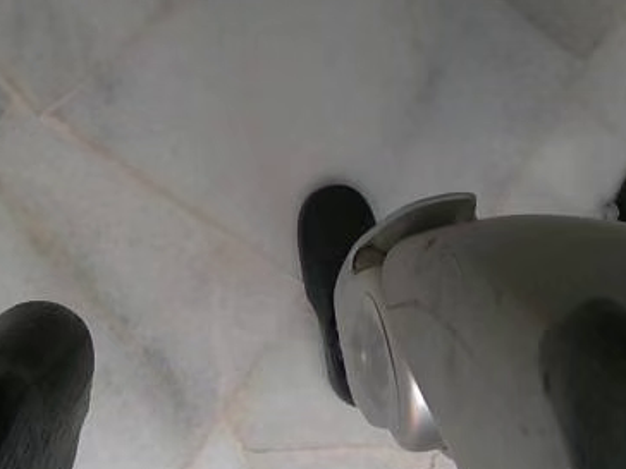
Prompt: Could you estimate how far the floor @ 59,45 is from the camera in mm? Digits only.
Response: 567

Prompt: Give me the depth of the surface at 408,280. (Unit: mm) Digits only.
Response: 228

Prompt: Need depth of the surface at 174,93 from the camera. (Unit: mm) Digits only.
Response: 577

